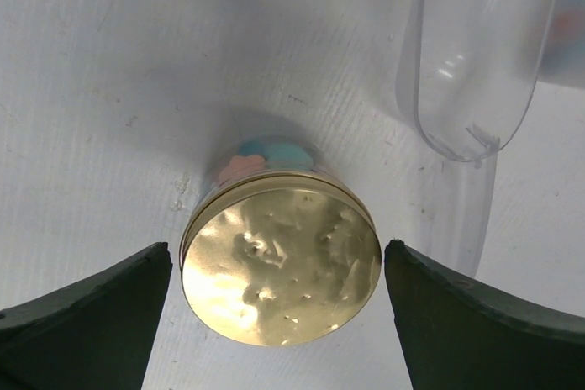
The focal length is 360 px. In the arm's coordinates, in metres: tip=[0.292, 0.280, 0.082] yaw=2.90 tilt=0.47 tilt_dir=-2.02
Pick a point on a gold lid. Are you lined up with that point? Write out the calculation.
Gold lid: pixel (280, 247)
Spot straight below the gripper: (276, 248)
Error right in the picture ≈ 0.000 m
Error up in the picture ≈ 0.003 m
Picture right, in the arm's axes = (cos(yaw), sin(yaw)) = (cos(2.90), sin(2.90)) = (-0.971, 0.239)
Picture up, in the arm's axes = (-sin(yaw), cos(yaw)) = (-0.239, -0.971)
Move = error right · picture right + error up · picture up = 0.000 · (-0.971, 0.239) + 0.003 · (-0.239, -0.971) = (-0.001, -0.003) m
New position = tip + move = (0.292, 0.280) + (-0.001, -0.003) = (0.291, 0.277) m
Length of the move = √((-0.001)² + (-0.003)²) = 0.003 m
Lined up (within 0.02 m)? 0.003 < 0.02, so yes
